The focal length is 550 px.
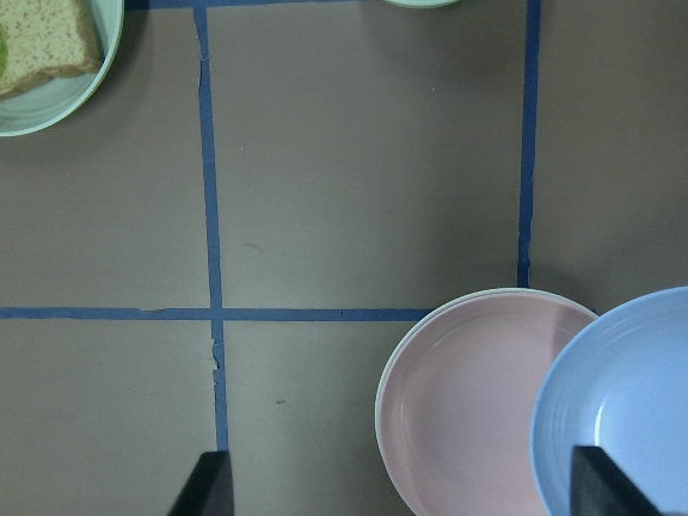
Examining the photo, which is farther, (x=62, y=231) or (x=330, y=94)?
(x=62, y=231)

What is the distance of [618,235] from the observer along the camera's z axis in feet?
1.352

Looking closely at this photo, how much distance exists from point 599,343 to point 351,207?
200mm

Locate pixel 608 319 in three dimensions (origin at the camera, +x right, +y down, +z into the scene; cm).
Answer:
(16.3, 3.8, 33.9)

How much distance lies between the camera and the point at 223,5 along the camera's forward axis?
42.1 cm

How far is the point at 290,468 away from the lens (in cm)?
46.6

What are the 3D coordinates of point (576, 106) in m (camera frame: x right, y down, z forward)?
(0.170, -0.111, 0.403)

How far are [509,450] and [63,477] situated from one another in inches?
15.05

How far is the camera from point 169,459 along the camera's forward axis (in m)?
0.475

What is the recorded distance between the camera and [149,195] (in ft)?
1.466

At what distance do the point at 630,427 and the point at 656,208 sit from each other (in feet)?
0.527

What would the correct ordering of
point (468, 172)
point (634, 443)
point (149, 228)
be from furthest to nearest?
point (149, 228) > point (468, 172) > point (634, 443)

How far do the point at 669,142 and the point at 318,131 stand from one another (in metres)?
0.259

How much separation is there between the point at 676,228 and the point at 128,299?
43.2 cm

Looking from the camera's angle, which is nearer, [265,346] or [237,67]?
[237,67]

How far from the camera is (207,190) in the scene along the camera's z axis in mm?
441

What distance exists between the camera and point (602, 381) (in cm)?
36.3

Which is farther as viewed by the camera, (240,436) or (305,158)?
(240,436)

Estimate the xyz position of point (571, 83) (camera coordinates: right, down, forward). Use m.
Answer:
(0.166, -0.128, 0.402)

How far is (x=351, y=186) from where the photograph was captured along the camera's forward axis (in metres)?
0.429

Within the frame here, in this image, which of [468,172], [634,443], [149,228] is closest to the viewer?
[634,443]

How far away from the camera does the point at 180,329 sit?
45.9 centimetres

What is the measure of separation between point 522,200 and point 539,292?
7.2cm
